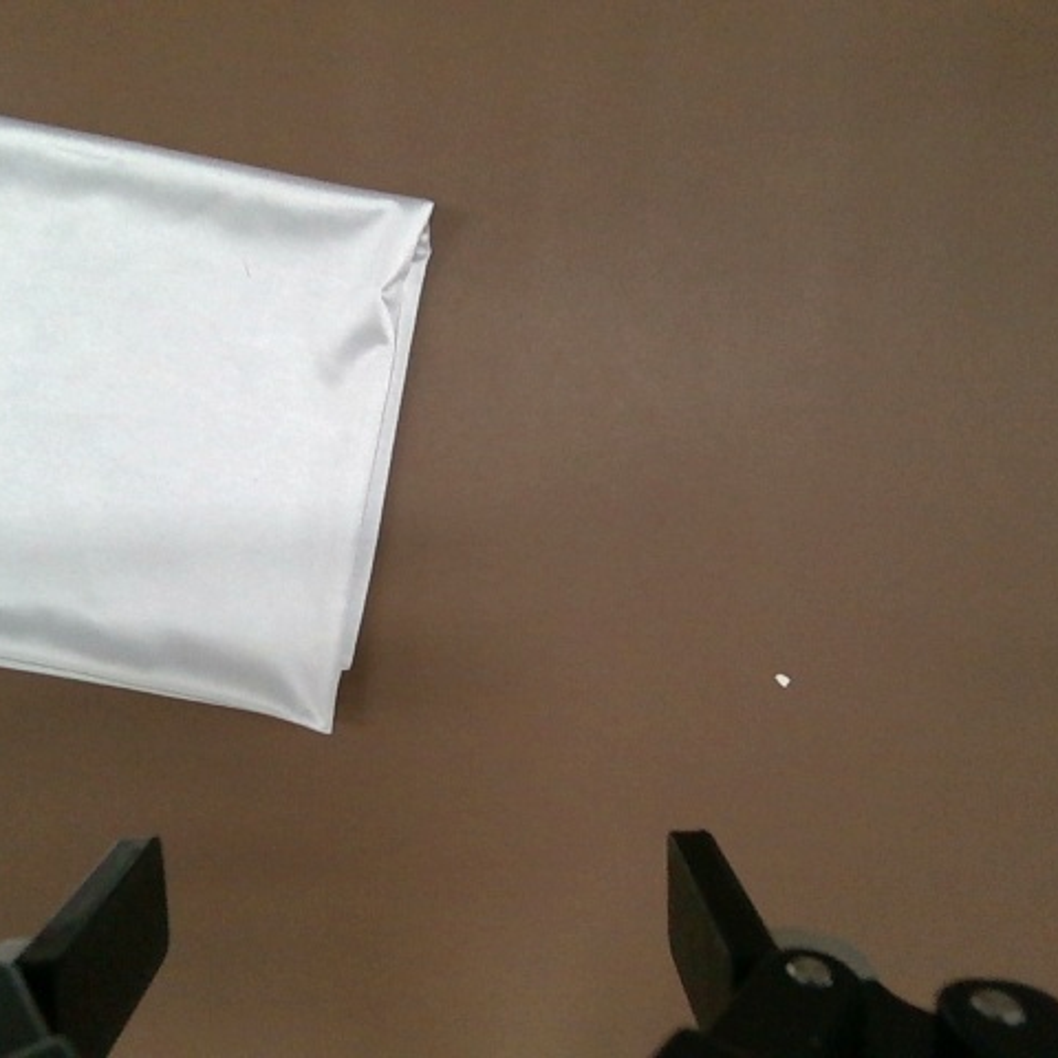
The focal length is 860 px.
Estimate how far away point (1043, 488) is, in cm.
56.4
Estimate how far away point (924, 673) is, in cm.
57.7
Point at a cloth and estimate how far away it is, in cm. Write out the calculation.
Position in the image: (84, 375)
Edges: (2, 663), (102, 139)
Size in the image = √((102 - 2)² + (663 - 139)²) = 533 px
Real size ≈ 34.4 cm
Depth = focal length × real size / size in the image = 860 × 34.4 / 533 = 55.5 cm
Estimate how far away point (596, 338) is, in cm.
55.2
